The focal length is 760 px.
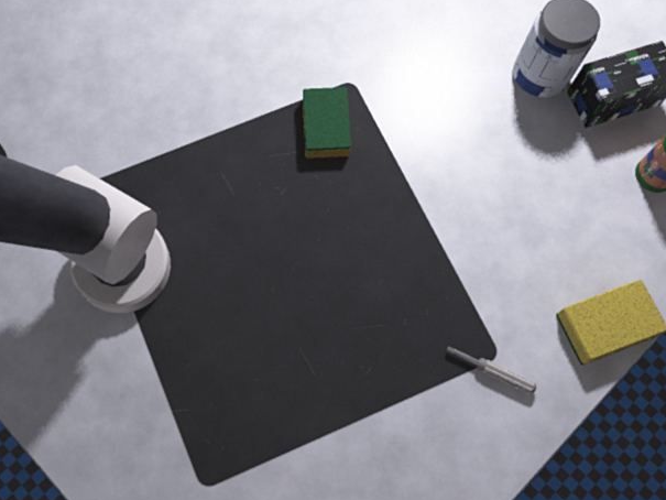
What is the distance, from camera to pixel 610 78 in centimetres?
106.9

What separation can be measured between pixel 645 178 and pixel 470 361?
1.179 feet

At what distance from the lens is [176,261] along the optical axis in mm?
1026

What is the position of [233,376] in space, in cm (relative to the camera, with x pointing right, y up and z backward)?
(-12.8, -16.3, -97.9)

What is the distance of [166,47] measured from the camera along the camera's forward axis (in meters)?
1.14

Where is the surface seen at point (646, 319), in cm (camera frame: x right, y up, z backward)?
(39.6, -8.9, -100.0)

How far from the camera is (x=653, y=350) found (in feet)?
5.69

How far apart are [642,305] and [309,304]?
425 millimetres

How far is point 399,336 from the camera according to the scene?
3.307ft

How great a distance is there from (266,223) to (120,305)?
8.99 inches

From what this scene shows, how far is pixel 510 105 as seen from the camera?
3.714 feet

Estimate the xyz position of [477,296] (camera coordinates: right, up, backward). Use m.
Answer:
(0.191, -0.062, -1.032)

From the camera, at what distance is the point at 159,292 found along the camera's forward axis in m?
1.00

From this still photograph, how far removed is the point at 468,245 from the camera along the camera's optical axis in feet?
3.46

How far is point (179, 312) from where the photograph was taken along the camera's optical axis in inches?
39.50
